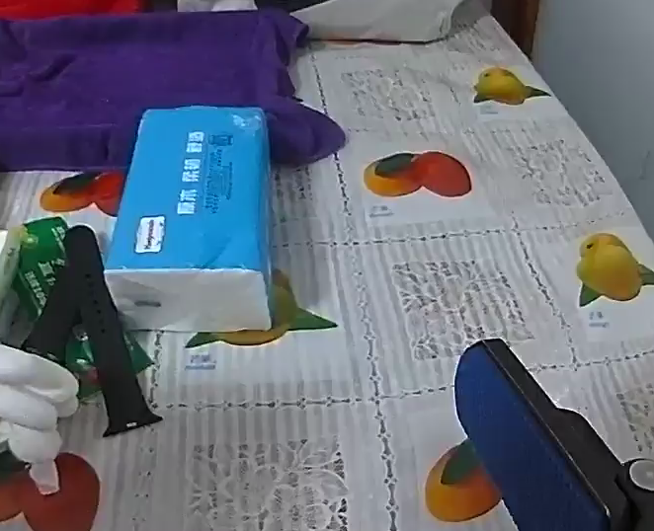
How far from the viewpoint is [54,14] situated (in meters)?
0.574

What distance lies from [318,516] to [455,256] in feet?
0.659

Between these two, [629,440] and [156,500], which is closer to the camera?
[156,500]

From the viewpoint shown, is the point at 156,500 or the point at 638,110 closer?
the point at 156,500

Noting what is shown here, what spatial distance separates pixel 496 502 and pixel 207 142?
11.00 inches

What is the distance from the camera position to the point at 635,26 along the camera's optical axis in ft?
1.890

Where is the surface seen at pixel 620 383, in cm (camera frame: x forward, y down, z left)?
(34.1, 7.7, -18.3)

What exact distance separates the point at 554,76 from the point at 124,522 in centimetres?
74.8

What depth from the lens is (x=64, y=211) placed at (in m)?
0.420

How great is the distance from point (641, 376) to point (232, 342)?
0.256 metres

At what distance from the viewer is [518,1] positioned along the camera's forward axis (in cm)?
76.8

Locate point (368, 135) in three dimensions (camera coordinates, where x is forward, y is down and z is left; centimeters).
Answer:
(49.4, -10.5, -3.6)

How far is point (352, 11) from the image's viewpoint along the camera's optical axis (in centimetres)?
58.0

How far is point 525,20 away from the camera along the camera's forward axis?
78.1 centimetres

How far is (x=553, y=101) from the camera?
0.550 m

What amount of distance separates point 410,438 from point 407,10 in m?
0.447

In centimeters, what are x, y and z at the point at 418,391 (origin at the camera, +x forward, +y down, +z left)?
(33.7, 7.1, -5.3)

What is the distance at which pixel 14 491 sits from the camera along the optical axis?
0.275 meters

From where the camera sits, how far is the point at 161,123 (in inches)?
15.84

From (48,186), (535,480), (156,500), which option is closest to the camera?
(535,480)

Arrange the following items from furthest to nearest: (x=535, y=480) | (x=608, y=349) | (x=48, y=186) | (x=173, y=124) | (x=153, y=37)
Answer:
1. (x=153, y=37)
2. (x=48, y=186)
3. (x=173, y=124)
4. (x=608, y=349)
5. (x=535, y=480)

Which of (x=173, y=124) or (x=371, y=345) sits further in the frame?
(x=173, y=124)
